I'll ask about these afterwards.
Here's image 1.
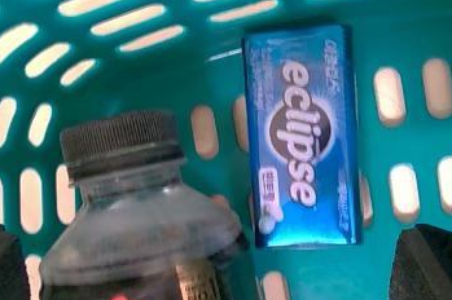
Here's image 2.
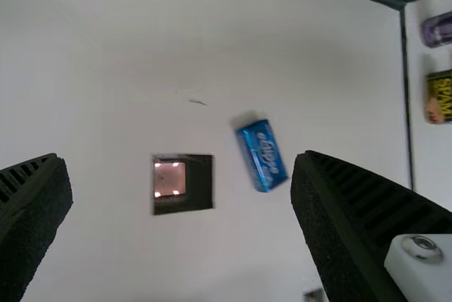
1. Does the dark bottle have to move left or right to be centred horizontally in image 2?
left
